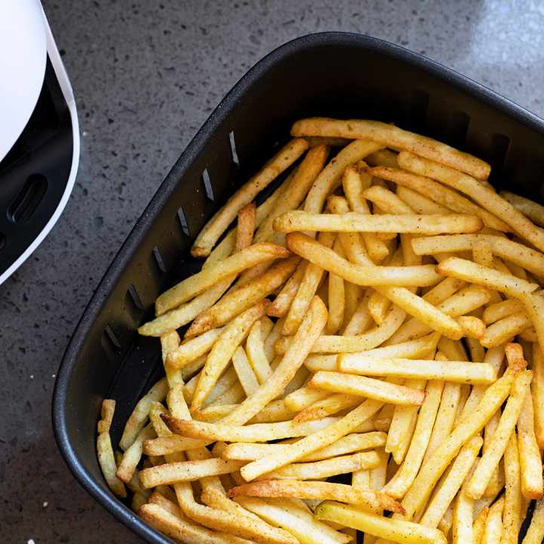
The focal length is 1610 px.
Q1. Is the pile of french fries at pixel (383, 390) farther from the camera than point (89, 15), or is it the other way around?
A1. Point (89, 15).

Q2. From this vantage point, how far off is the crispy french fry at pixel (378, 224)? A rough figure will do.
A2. 700 millimeters.

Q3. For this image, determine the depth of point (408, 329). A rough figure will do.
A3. 720 millimeters.

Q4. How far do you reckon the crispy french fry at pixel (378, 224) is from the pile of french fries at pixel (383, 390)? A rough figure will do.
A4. 73 millimeters.

